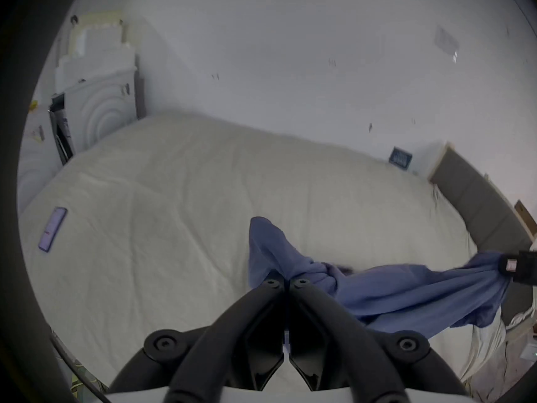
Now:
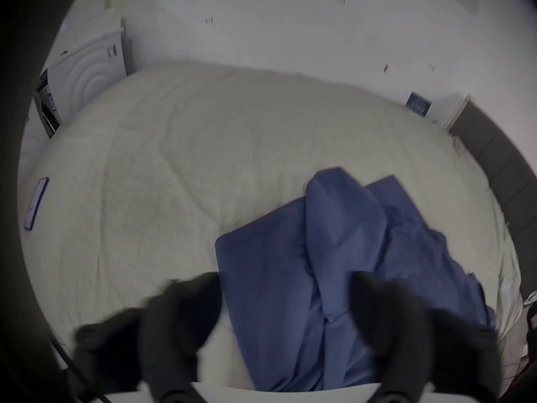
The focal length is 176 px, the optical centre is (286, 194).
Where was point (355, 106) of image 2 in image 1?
[339, 172]
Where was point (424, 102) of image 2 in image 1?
[406, 154]
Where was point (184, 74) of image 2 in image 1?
[191, 131]
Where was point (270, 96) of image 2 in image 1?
[267, 166]
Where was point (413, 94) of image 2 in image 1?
[395, 148]
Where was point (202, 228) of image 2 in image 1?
[219, 283]
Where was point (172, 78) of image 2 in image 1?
[181, 135]
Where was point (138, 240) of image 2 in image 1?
[168, 288]
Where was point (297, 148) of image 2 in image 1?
[287, 220]
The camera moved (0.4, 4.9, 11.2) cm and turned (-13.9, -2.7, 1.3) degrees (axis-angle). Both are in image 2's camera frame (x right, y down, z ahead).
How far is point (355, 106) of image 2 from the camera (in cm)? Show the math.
Match in image 1: (339, 172)
Lens distortion: too large to triangulate
Depth by eye ≈ 56.3 cm
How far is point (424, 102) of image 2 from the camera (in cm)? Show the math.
Match in image 1: (406, 154)
Lens distortion: too large to triangulate
Depth by eye ≈ 77.2 cm
